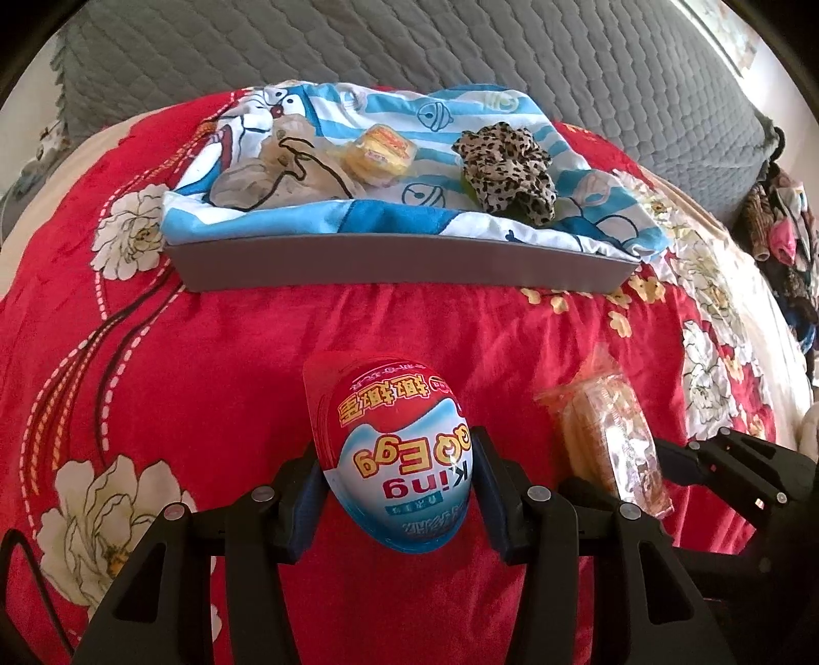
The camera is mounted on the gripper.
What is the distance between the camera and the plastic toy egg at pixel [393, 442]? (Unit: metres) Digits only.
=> 0.083
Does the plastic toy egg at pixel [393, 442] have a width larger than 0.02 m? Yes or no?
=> Yes
